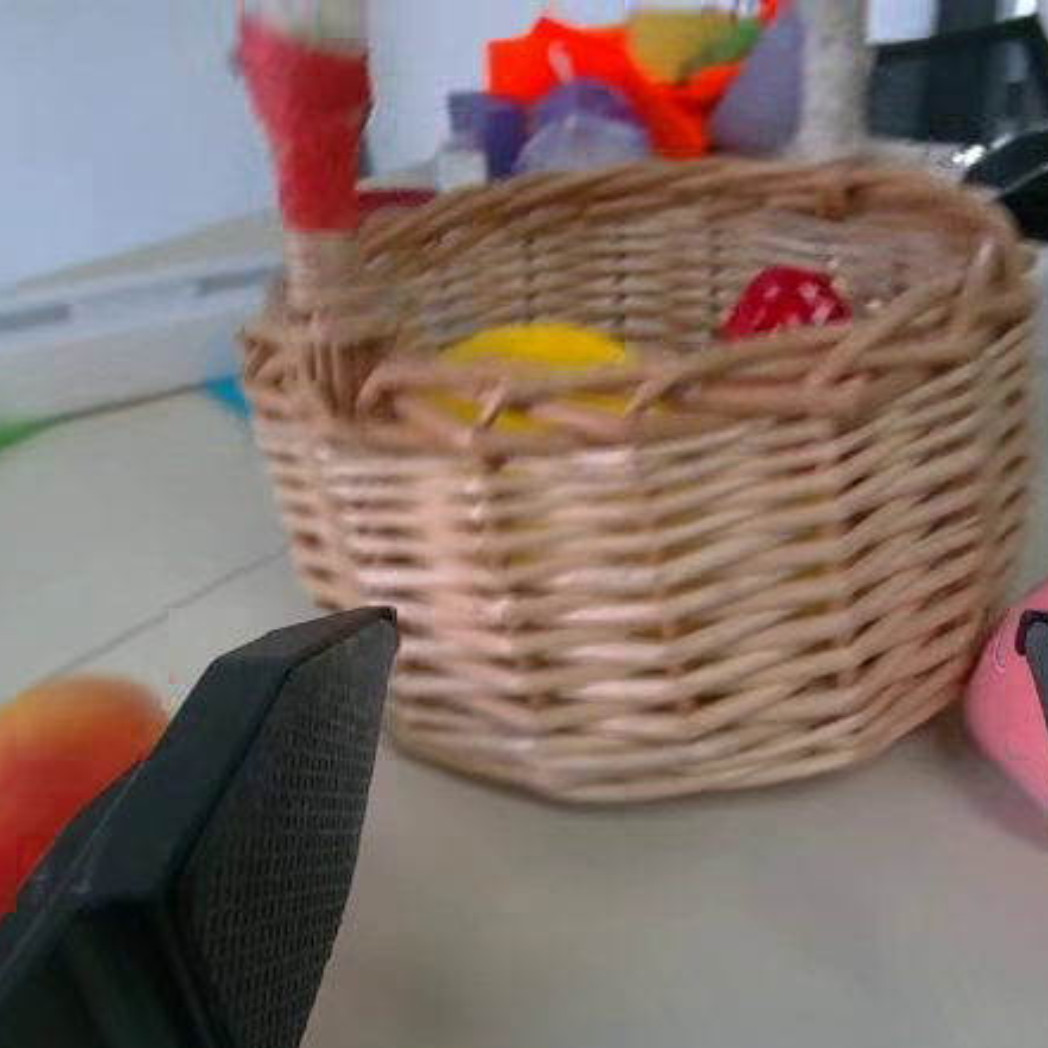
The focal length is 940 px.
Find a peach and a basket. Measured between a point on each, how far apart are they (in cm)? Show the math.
Peach: pixel (41, 759), depth ≈ 17.6 cm
Basket: pixel (697, 569), depth ≈ 18.0 cm
Difference in the image plane ≈ 13.0 cm
Depth difference = 18.0 - 17.6 = 0.4 cm
Total distance = sqrt(difference in the image plane^2 + depth difference^2) = sqrt(13.0^2 + 0.4^2) = 13.0 cm
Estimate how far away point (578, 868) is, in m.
0.20
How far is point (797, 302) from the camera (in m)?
0.28
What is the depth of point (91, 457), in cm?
38.6
